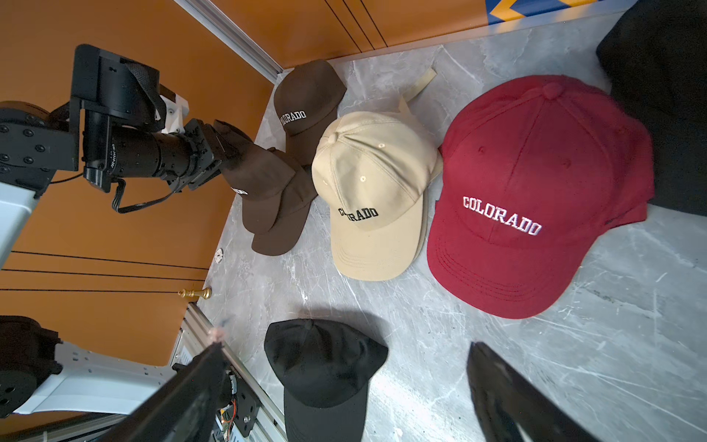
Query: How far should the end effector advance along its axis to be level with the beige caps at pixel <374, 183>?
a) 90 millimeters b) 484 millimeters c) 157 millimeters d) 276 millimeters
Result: d
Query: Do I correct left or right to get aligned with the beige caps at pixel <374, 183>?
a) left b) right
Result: b
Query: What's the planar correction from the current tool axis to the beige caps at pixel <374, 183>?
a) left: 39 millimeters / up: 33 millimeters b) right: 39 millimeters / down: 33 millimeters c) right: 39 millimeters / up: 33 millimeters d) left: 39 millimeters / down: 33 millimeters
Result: b
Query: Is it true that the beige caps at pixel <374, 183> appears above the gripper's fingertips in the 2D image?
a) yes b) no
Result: a
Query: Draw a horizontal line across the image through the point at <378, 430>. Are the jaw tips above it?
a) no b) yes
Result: b
